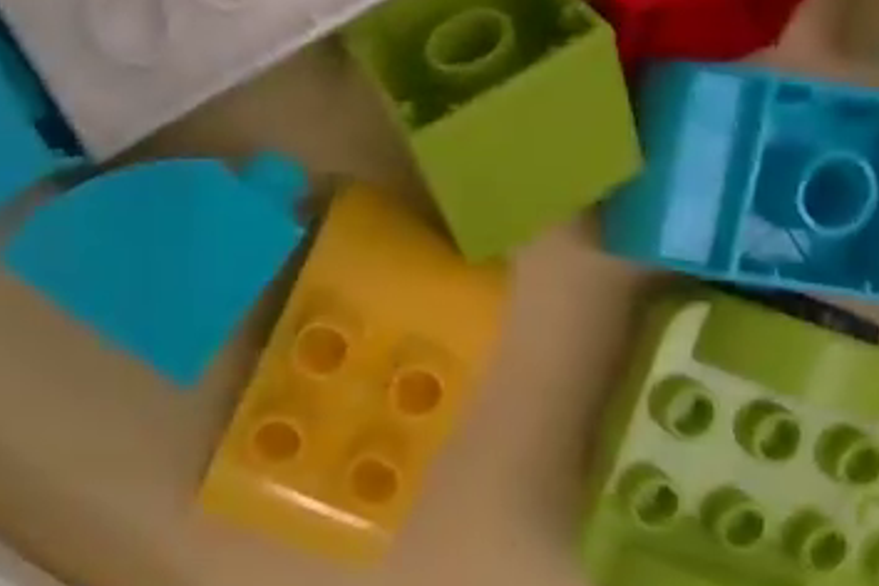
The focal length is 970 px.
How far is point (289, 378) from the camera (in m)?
0.15
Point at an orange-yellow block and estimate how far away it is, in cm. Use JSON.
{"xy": [381, 346], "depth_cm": 15.3}
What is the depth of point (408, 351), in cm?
15.3
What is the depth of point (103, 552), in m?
0.18
